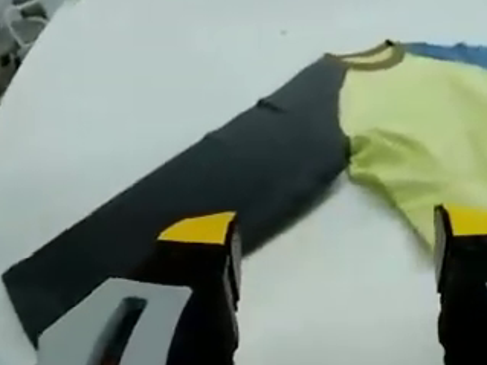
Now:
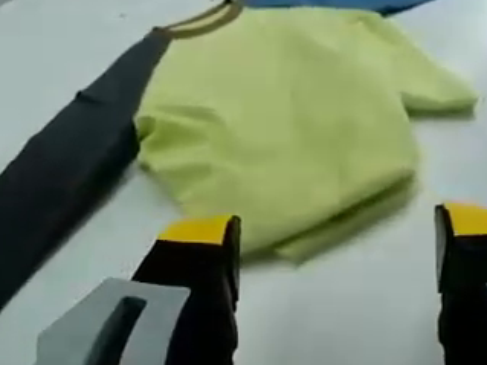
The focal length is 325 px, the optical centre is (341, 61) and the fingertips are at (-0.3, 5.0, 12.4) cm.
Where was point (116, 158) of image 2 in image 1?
[335, 168]
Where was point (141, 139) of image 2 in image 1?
[352, 154]
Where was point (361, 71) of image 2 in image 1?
out of view
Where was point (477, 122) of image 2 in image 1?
out of view
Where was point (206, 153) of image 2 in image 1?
[412, 173]
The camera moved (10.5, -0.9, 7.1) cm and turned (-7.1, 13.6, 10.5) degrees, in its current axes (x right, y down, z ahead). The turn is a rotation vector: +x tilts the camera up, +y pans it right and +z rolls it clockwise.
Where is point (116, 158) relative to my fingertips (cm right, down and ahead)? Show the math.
Same point in image 1: (335, 168)
Lens distortion: too large to triangulate
Depth by eye ≈ 18.7 cm
Right of the camera ≈ -16.4 cm
Down from the camera ≈ 7.0 cm
From the fingertips = (right, down, depth) - fingertips = (-16.4, 7.0, 18.7) - (-0.3, 5.0, 12.4) = (-16.1, 2.0, 6.3) cm
Would the fingertips close on that exact spot? no
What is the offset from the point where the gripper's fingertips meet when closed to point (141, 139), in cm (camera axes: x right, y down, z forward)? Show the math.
Same point in image 1: (352, 154)
Lens distortion: too large to triangulate
Depth by eye ≈ 20.5 cm
Right of the camera ≈ -15.1 cm
Down from the camera ≈ 5.9 cm
From the fingertips = (right, down, depth) - fingertips = (-15.1, 5.9, 20.5) - (-0.3, 5.0, 12.4) = (-14.8, 0.9, 8.1) cm
Would the fingertips close on that exact spot? no
